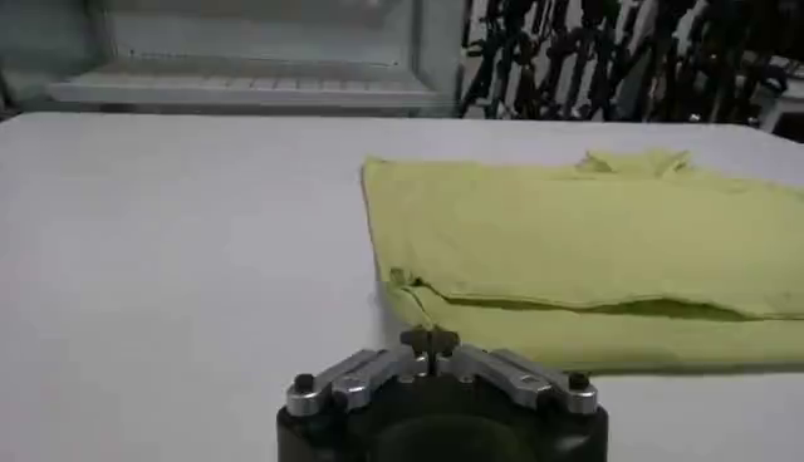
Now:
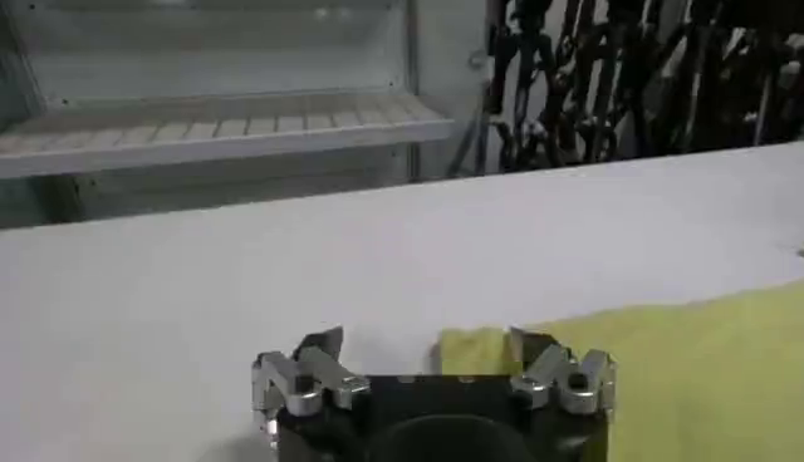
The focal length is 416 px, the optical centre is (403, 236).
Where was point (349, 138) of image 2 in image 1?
[353, 99]
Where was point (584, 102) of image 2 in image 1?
[554, 92]
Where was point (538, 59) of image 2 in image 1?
[517, 52]
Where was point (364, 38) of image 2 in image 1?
[378, 22]
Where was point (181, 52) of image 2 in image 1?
[227, 20]
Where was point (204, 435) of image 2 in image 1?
[248, 187]
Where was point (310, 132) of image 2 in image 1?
[325, 91]
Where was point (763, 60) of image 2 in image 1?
[716, 73]
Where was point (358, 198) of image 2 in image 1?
[344, 120]
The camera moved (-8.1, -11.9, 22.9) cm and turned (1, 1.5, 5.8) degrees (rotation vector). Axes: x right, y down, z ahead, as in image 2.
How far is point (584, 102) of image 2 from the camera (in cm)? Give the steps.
In image 1: (554, 92)
Lens distortion: small
Corrected for the turn = (554, 92) rotated by (-1, -1.5, -5.8) degrees = (526, 88)
Shift in x = 526 − 584 = -58 px
Pixels from centre = 526 − 403 = 123 px
Depth = (focal length × move right − pixels from centre × move ahead) / shift = (416 × (-8.1) − 123 × 22.9) / (-58) = (-3369.6 − 2816.7) / (-58) = -6186.3 / (-58) = 106.7 cm
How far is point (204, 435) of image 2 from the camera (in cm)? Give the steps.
In image 1: (248, 187)
Lens distortion: small
Corrected for the turn = (248, 187) rotated by (-1, -1.5, -5.8) degrees = (232, 210)
Shift in y = 210 − 435 = -225 px
Pixels from centre = 210 − 236 = -26 px
Depth = (focal length × move down − pixels from centre × move ahead) / shift = (416 × (-11.9) − (-26) × 22.9) / (-225) = (-4950.4 − (-595.4)) / (-225) = -4355 / (-225) = 19.4 cm
